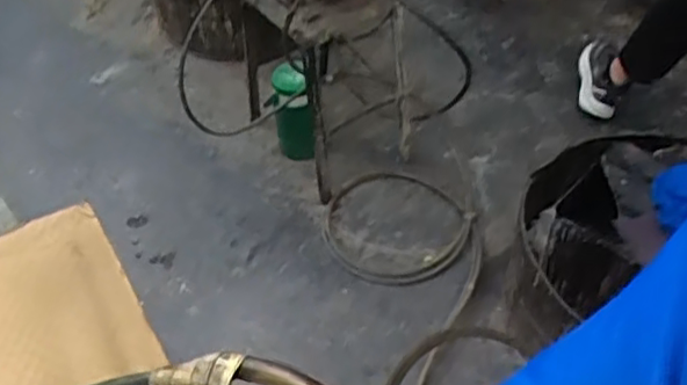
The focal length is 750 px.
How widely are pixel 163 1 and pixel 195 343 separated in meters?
0.93

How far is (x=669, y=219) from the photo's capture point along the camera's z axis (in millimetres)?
1229

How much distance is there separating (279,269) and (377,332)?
28.9 centimetres

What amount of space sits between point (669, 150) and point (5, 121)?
165.7cm

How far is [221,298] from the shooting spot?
1.65 metres

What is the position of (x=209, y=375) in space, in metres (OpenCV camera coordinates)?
(-0.065, 0.089, 0.363)

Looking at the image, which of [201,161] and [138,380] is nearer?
[138,380]

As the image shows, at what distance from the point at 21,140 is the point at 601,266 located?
152.6 cm

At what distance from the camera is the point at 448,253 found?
5.627ft

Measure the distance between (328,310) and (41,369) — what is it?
66.0cm

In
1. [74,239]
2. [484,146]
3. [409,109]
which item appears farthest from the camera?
[484,146]

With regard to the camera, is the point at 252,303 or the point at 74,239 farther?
the point at 252,303

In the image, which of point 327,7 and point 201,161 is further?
point 201,161

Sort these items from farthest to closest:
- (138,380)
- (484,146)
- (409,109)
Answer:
(484,146) > (409,109) > (138,380)

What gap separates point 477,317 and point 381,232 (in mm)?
298

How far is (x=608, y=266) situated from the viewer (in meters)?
1.31

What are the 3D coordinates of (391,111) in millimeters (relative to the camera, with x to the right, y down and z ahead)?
(111, -186, 1735)

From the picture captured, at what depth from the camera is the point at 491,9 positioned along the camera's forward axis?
82.95 inches

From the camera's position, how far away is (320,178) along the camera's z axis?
1.80m

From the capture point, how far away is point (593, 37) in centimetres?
194.4

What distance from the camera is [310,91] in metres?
1.57

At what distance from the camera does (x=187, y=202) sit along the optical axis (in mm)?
1886

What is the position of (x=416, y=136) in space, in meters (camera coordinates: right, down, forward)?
(0.176, -0.137, 1.834)
